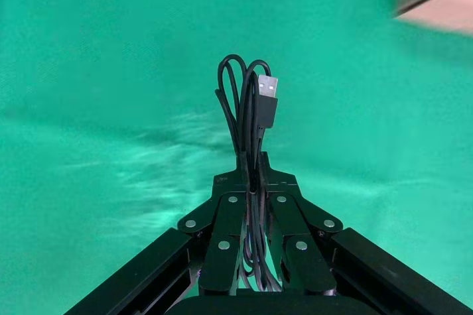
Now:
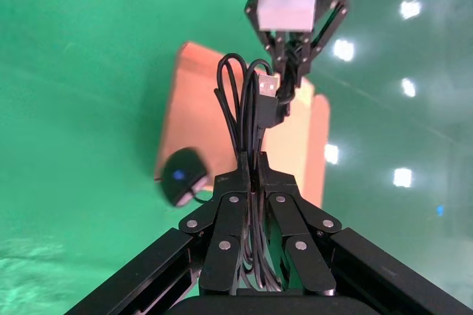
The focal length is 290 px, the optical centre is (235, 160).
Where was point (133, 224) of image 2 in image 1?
[365, 97]
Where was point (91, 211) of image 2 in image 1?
[300, 69]
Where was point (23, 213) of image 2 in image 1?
[197, 67]
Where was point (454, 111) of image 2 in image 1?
out of view
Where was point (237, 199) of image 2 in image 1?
on the gripper
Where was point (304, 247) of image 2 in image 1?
on the gripper
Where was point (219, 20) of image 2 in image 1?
out of view
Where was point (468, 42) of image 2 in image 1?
out of view
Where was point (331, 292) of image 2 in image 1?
on the gripper
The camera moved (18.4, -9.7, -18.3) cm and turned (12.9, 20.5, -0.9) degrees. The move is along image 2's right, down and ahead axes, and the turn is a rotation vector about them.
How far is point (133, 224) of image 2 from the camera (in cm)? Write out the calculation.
In image 1: (365, 97)
Lens distortion: small
With the camera's turn undone = (365, 97) rotated by (-12.9, -20.5, 0.9) degrees = (252, 167)
Shift in x = 252 - 133 = 119 px
Pixels from centre = 252 - 235 = 17 px
Depth = (focal length * move right - pixels from centre * move ahead) / shift = (290 * 18.4 - 17 * (-18.3)) / 119 = (5336 - (-311.1)) / 119 = 5647.1 / 119 = 47.5 cm
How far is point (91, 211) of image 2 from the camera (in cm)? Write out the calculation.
In image 1: (300, 69)
Lens distortion: small
With the camera's turn undone = (300, 69) rotated by (-12.9, -20.5, 0.9) degrees = (195, 139)
Shift in x = 195 - 91 = 104 px
Pixels from centre = 195 - 235 = -40 px
Depth = (focal length * move right - pixels from centre * move ahead) / shift = (290 * 18.4 - (-40) * (-18.3)) / 104 = (5336 - 732) / 104 = 4604 / 104 = 44.3 cm
